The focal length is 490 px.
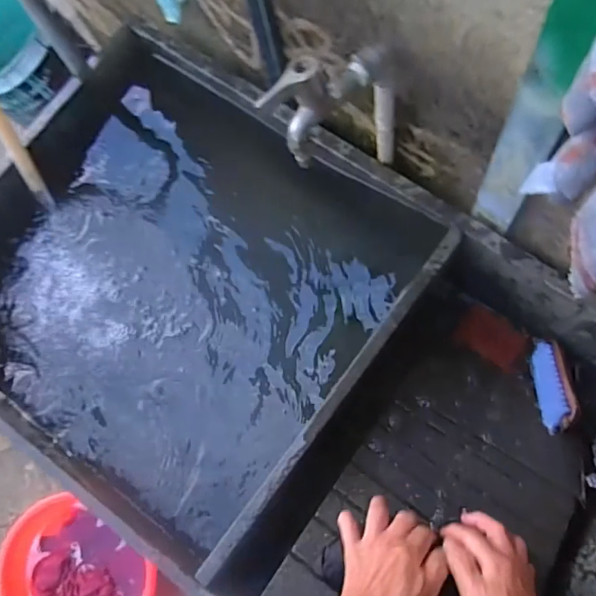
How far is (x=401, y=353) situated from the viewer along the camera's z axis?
65.9 cm

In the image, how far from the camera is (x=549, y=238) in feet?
1.886

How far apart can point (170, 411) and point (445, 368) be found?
1.220 feet

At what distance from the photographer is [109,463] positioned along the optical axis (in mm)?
617

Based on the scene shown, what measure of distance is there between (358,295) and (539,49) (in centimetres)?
31.9

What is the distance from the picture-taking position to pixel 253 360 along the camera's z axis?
2.053 feet

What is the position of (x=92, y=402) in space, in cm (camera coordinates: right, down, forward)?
(-26.7, 14.4, 65.0)

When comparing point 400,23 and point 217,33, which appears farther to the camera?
point 217,33

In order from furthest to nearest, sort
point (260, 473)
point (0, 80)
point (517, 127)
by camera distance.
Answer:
point (0, 80) → point (260, 473) → point (517, 127)

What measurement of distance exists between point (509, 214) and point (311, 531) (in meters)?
0.432

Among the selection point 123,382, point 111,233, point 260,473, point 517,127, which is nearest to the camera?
point 517,127

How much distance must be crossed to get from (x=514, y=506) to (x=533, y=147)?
0.403 meters

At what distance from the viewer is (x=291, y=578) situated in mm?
491

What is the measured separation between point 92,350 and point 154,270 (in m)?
0.134

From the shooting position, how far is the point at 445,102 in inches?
20.48

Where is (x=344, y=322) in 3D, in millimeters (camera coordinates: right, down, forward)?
(59, 37, 614)

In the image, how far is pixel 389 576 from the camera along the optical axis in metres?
0.408

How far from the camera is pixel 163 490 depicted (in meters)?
0.594

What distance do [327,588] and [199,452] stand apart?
8.92 inches

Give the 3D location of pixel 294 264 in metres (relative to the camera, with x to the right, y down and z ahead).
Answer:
(-0.002, -0.037, 0.665)

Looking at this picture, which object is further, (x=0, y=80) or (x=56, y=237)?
(x=0, y=80)

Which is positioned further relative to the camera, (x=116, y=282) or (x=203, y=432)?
(x=116, y=282)

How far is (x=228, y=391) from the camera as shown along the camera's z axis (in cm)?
62.0
